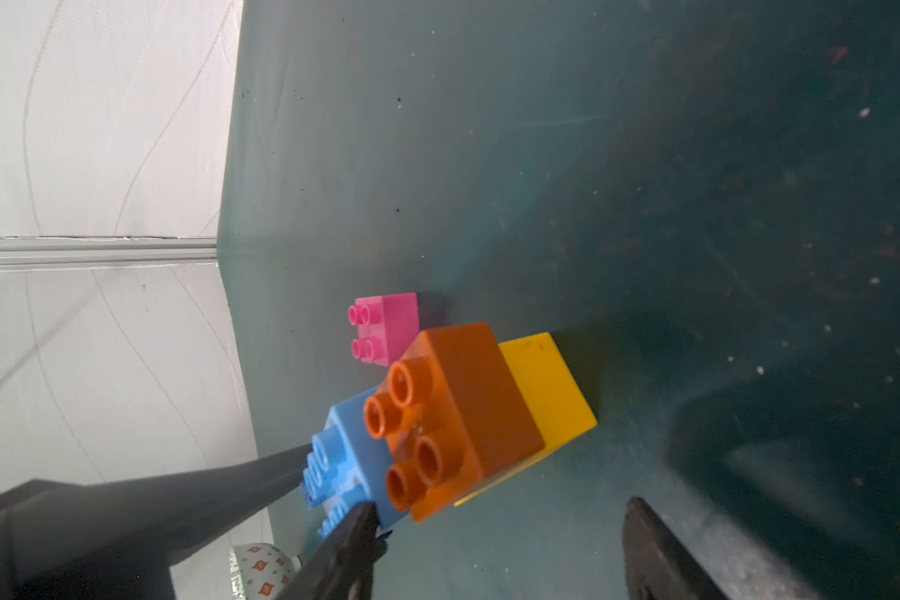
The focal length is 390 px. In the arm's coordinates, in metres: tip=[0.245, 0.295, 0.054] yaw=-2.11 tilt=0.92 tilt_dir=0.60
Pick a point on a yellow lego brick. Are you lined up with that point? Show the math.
Yellow lego brick: at (563, 415)
Where the gripper would land if it went straight down: (599, 463)
Error right in the picture ≈ -0.005 m
Error up in the picture ≈ 0.016 m
Picture right, in the arm's axes = (cos(yaw), sin(yaw)) = (cos(-2.11), sin(-2.11)) = (-0.513, -0.858)
Picture up, in the arm's axes = (-sin(yaw), cos(yaw)) = (0.858, -0.513)
Move = error right × picture right + error up × picture up = -0.005 × (-0.513, -0.858) + 0.016 × (0.858, -0.513) = (0.016, -0.004) m
New position = tip + move = (0.245, 0.295) + (0.016, -0.004) = (0.261, 0.291) m
Length of the move = √(0.016² + (-0.004)²) = 0.016 m
Lined up (within 0.02 m)? 0.016 < 0.02, so yes
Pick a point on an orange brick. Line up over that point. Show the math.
Orange brick: at (446, 411)
Where the gripper would land if it went straight down: (599, 463)
Error right in the picture ≈ 0.002 m
Error up in the picture ≈ 0.030 m
Picture right, in the arm's axes = (cos(yaw), sin(yaw)) = (cos(-2.11), sin(-2.11)) = (-0.513, -0.858)
Picture up, in the arm's axes = (-sin(yaw), cos(yaw)) = (0.858, -0.513)
Move = error right × picture right + error up × picture up = 0.002 × (-0.513, -0.858) + 0.030 × (0.858, -0.513) = (0.025, -0.017) m
New position = tip + move = (0.245, 0.295) + (0.025, -0.017) = (0.270, 0.278) m
Length of the move = √(0.025² + (-0.017)²) = 0.030 m
Lined up before moving (within 0.02 m)? 0.030 ≥ 0.02, so no
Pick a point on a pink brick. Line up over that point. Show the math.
Pink brick: at (384, 315)
Where the gripper would land if it went straight down: (599, 463)
Error right in the picture ≈ -0.108 m
Error up in the picture ≈ 0.031 m
Picture right, in the arm's axes = (cos(yaw), sin(yaw)) = (cos(-2.11), sin(-2.11)) = (-0.513, -0.858)
Picture up, in the arm's axes = (-sin(yaw), cos(yaw)) = (0.858, -0.513)
Move = error right × picture right + error up × picture up = -0.108 × (-0.513, -0.858) + 0.031 × (0.858, -0.513) = (0.082, 0.077) m
New position = tip + move = (0.245, 0.295) + (0.082, 0.077) = (0.327, 0.372) m
Length of the move = √(0.082² + 0.077²) = 0.112 m
Lined up before moving (within 0.02 m)? 0.112 ≥ 0.02, so no
